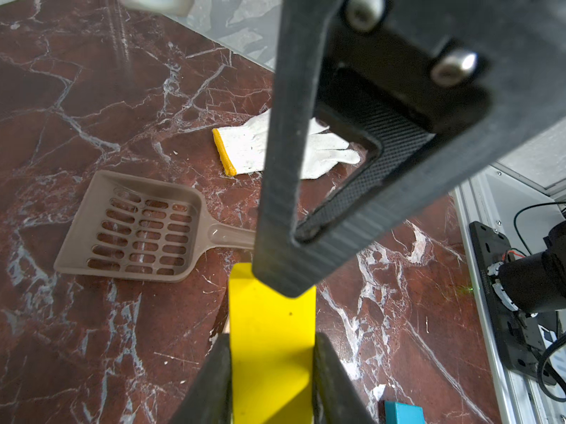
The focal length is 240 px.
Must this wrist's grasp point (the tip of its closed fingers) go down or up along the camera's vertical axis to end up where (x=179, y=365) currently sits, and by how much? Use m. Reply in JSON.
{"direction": "down", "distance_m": 0.063}

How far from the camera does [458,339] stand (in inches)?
11.39

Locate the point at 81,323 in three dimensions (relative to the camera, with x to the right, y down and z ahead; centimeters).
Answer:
(-15.3, 7.9, 17.4)

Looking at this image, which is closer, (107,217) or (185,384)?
(185,384)

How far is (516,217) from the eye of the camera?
467 mm

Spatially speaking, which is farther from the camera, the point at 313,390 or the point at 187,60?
the point at 187,60

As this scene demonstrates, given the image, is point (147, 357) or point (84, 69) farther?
point (84, 69)

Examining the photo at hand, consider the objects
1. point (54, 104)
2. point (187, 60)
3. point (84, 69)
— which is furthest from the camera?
point (187, 60)

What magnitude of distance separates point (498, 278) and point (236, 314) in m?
0.406

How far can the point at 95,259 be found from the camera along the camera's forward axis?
0.189 meters

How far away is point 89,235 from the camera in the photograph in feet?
0.618

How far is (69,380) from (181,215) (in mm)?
141

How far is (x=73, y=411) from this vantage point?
152mm

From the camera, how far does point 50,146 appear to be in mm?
227

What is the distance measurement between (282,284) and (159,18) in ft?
1.642

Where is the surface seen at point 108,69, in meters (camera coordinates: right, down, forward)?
(-0.228, -0.175, 0.299)

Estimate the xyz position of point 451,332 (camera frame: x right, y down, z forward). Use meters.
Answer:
(0.199, 0.134, 0.291)

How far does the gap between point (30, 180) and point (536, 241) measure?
0.737 m

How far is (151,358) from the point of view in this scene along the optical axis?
17.9 cm

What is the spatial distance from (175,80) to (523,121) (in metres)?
0.381

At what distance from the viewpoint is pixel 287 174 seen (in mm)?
60

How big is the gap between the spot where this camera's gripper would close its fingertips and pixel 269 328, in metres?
0.018

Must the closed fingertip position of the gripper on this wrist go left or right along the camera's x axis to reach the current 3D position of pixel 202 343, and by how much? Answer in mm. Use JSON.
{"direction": "left", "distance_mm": 63}

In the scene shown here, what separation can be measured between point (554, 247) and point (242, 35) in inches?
22.53

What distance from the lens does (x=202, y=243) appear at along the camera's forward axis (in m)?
0.212

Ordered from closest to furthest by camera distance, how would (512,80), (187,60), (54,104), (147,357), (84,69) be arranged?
(512,80) → (147,357) → (54,104) → (84,69) → (187,60)

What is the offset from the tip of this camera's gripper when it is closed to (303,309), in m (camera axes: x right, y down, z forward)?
(0.011, -0.019, -0.013)
